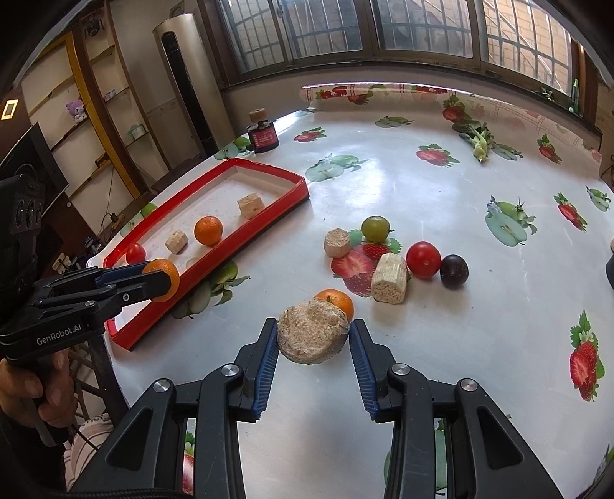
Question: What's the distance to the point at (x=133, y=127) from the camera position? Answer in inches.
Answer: about 50 inches

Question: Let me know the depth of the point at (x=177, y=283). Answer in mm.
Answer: about 167 millimetres

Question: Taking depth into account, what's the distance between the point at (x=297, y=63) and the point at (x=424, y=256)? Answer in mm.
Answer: about 1809 millimetres

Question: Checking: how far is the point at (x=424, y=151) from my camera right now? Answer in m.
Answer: about 0.34 metres

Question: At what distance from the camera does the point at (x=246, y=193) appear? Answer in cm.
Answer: about 34 centimetres

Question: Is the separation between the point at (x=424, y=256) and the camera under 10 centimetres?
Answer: no

